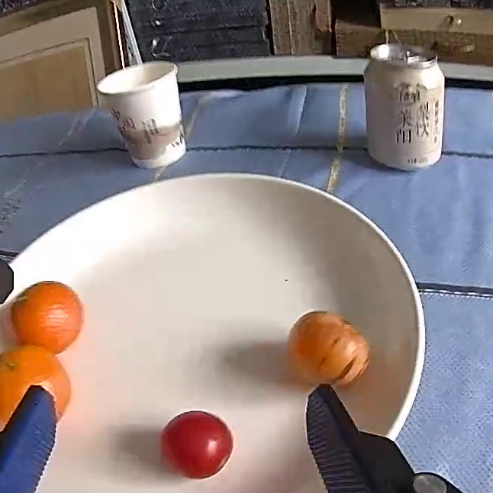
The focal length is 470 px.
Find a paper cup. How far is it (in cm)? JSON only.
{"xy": [140, 98], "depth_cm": 37.9}
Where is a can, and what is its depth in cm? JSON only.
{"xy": [402, 78], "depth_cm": 29.2}
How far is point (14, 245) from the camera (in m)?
0.388
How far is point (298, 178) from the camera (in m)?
0.367
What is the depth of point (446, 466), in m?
0.178
